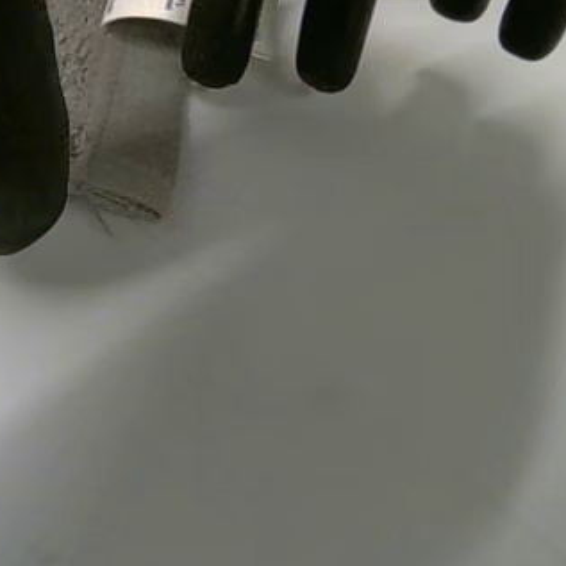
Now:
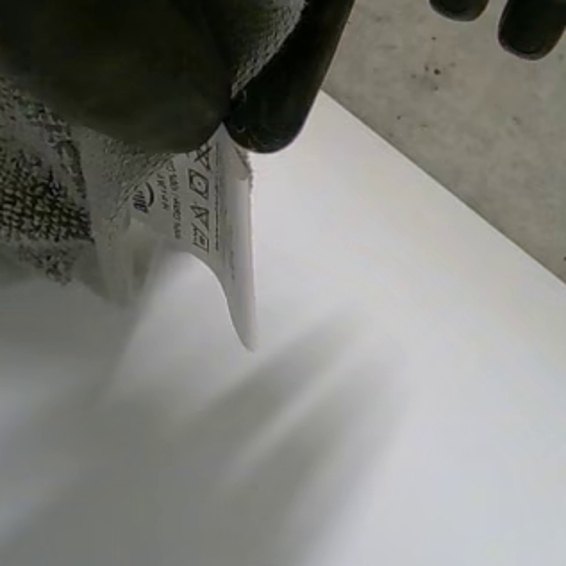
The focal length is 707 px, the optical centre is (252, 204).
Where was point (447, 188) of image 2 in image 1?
out of view
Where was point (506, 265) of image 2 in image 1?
out of view
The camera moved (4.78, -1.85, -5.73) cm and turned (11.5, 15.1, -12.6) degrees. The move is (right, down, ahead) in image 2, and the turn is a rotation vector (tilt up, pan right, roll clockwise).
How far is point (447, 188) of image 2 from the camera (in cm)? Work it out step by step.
Same point in image 1: out of view, so can't triangulate
Depth: about 63.8 cm
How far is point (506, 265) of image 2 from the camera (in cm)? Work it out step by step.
Same point in image 1: out of view, so can't triangulate
Depth: about 56.5 cm
